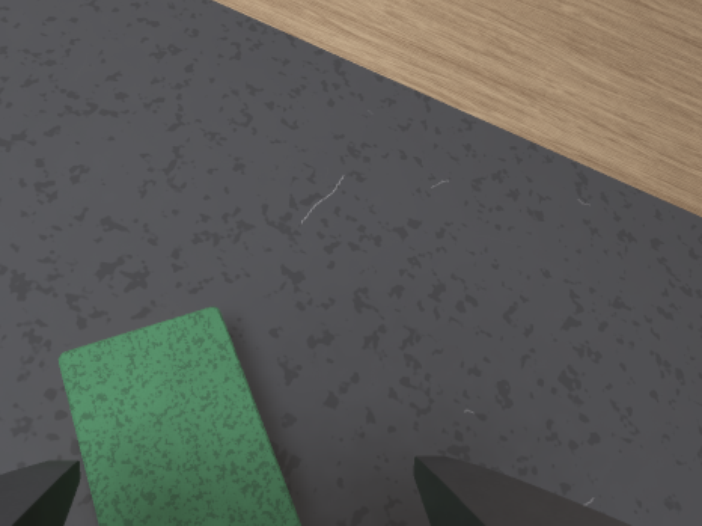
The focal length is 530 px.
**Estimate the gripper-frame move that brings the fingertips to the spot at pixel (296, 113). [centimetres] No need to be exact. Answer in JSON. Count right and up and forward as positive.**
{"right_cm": 3, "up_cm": 10, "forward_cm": 22}

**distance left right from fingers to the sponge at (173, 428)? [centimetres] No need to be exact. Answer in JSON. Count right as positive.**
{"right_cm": -3}

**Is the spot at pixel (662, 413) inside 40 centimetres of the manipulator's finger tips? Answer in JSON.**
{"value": true}

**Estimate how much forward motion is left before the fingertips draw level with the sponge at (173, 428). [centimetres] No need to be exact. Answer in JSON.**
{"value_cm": 7}

